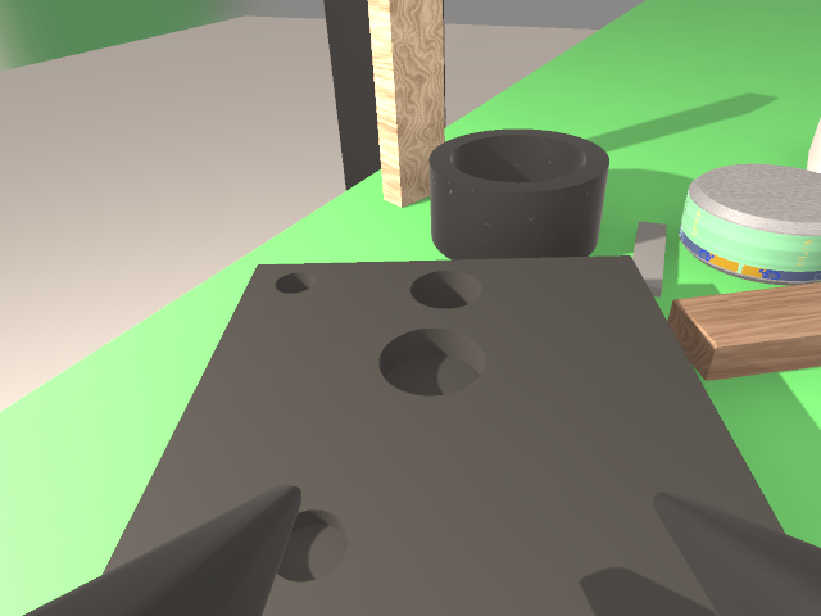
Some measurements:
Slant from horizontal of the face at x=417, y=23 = 90°
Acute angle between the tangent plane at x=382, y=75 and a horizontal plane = 90°
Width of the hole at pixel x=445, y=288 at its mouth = 3.1 cm
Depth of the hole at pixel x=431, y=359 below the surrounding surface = 1.4 cm
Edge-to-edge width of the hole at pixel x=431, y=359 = 4.0 cm
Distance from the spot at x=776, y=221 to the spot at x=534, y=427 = 18.3 cm
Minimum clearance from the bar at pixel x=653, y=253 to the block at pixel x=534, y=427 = 1.1 cm
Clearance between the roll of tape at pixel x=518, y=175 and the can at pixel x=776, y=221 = 4.4 cm
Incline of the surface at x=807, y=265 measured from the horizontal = 90°
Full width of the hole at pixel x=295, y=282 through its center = 1.8 cm
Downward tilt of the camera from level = 34°
